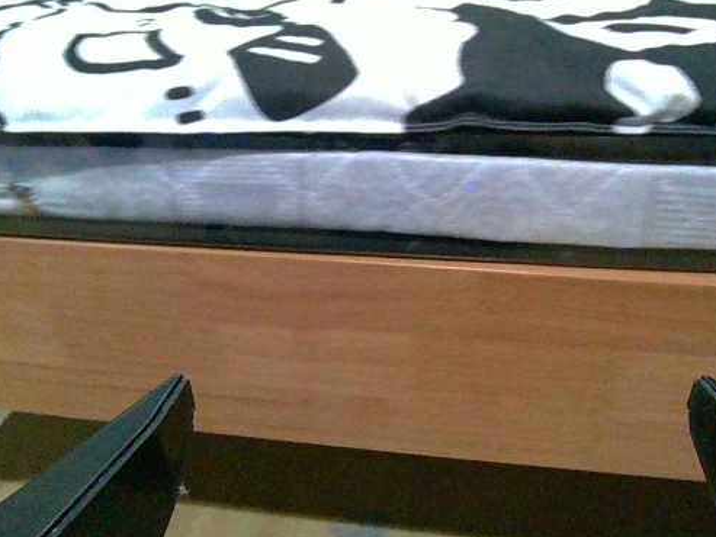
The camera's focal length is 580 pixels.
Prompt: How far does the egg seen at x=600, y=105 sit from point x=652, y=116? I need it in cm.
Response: I can't spot any egg.

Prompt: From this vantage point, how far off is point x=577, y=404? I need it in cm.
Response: 37.1 cm

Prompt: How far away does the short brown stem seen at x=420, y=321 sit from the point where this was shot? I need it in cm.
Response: The camera can't see the short brown stem from here.

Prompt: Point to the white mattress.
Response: x=433, y=198

